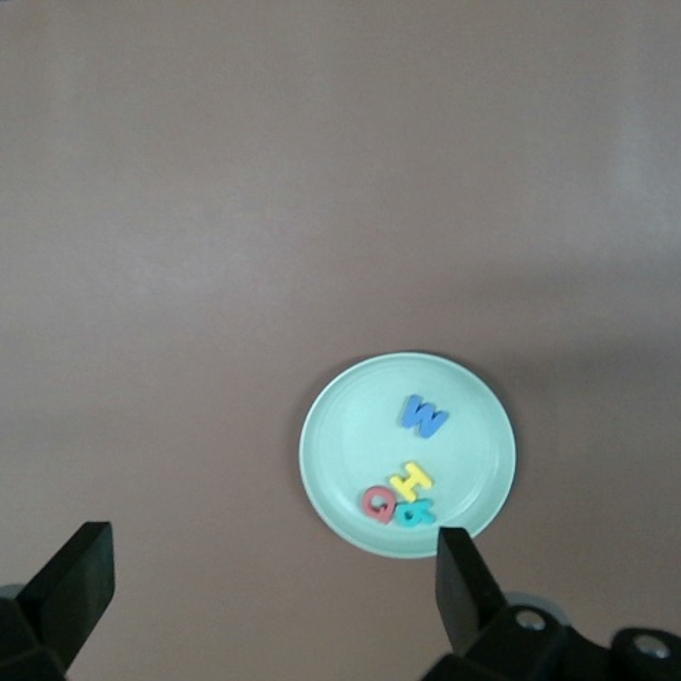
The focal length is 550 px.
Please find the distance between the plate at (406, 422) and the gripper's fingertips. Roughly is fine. About 0.38 metres straight-line.
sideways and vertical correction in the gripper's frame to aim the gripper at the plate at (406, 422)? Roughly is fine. It's 0.10 metres to the right and 0.04 metres down.
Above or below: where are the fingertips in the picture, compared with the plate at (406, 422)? In the picture, the fingertips are below the plate at (406, 422).
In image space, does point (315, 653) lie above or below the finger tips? Point (315, 653) appears below the finger tips in the picture.
